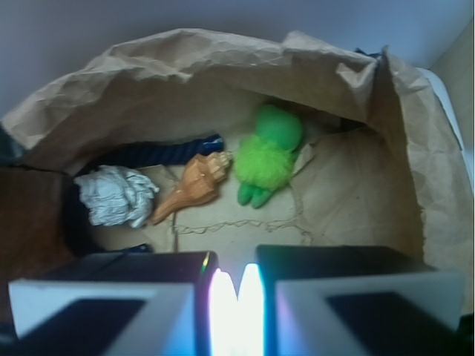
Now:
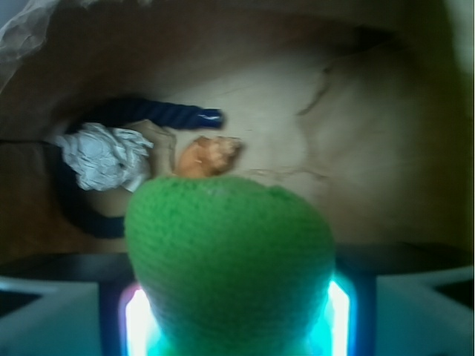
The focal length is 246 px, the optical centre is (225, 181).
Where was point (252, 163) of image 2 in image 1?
[247, 214]
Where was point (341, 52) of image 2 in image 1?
[327, 130]
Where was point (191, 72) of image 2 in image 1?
[203, 132]
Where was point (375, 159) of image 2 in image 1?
[352, 221]
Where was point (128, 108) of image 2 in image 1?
[145, 155]
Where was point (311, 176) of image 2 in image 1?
[296, 231]
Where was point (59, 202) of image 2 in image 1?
[64, 229]
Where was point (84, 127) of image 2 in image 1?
[101, 169]
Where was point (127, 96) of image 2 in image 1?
[145, 144]
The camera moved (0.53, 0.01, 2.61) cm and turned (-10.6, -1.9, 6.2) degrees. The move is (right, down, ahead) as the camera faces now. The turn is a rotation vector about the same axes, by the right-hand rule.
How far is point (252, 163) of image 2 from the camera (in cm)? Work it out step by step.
Match in image 1: (247, 214)
Lens distortion: small
Corrected for the turn = (247, 214) rotated by (10.6, 1.9, -6.2) degrees = (256, 165)
Disparity in x = 256 − 252 = 4 px, too small to triangulate
Depth ≈ 18.2 cm
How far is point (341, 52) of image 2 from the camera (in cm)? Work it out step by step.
Match in image 1: (327, 130)
Lens distortion: too large to triangulate
Depth ≈ 15.9 cm
